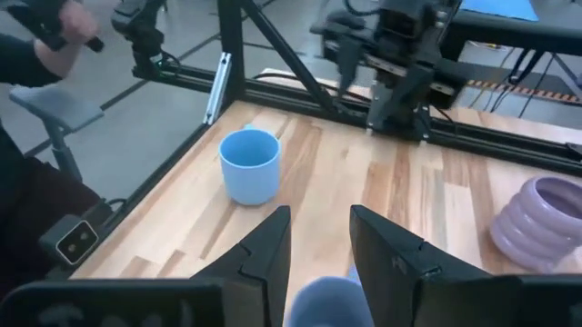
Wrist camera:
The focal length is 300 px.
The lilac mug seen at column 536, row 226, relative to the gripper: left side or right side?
Right.
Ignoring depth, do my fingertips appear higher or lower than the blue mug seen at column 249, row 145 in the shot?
Lower.
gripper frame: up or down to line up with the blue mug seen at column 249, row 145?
Down.
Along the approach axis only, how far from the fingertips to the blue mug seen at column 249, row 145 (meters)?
0.340 meters.
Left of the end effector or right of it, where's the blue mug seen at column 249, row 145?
Left.
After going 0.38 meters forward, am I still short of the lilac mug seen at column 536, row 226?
No.
